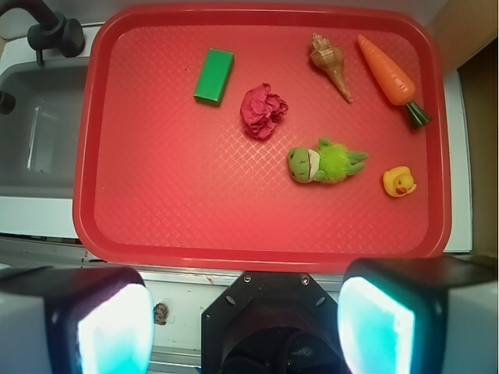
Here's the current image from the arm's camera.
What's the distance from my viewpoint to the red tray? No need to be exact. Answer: 28 centimeters.
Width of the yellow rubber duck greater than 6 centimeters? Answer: Nope.
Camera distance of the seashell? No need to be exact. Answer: 27 centimeters.
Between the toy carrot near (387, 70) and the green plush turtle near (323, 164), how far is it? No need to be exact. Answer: 13 centimeters.
